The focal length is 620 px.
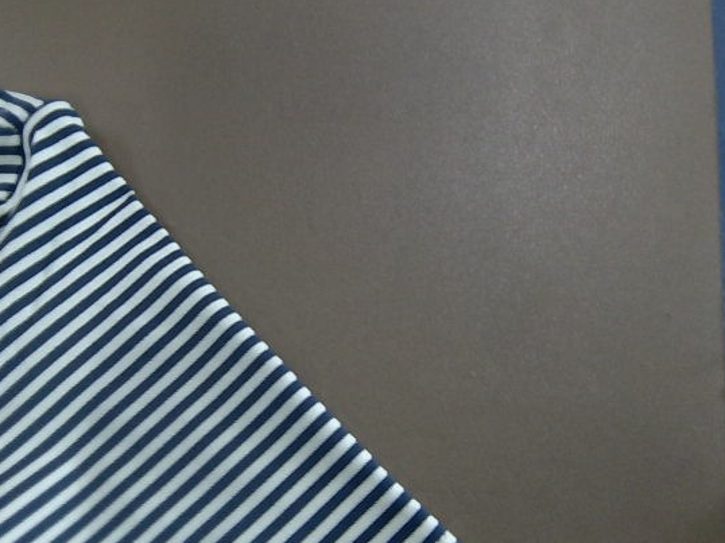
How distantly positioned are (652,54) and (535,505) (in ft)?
0.49

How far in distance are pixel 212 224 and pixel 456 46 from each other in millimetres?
101

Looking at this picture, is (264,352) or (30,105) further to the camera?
(30,105)

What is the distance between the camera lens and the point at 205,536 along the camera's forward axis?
0.17m

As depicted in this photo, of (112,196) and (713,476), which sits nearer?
(713,476)

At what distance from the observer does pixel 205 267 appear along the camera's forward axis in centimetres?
19.6

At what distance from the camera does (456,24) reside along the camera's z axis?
21.4 cm

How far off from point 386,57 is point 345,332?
95mm

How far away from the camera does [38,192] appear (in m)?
0.20

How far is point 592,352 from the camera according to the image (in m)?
0.18

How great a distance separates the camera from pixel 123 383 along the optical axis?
18.6 cm

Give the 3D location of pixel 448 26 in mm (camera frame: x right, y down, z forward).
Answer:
(29, -84, 214)

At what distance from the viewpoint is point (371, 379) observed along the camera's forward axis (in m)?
0.18

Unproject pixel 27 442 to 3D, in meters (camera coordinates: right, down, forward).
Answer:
(-0.099, 0.051, 0.182)

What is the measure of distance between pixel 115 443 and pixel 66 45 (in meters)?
0.14

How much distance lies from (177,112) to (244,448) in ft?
0.37

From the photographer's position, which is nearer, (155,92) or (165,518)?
(165,518)

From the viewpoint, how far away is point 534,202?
19.6cm

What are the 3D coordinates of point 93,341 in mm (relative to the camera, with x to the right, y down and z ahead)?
(-82, 21, 189)

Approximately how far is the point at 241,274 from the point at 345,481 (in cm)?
7.0

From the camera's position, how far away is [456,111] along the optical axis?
0.673 feet
